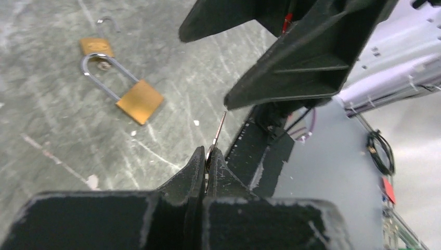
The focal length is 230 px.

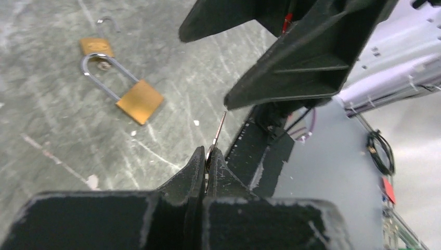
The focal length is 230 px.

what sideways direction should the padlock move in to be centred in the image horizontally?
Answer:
Right.
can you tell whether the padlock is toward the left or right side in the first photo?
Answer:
Left.
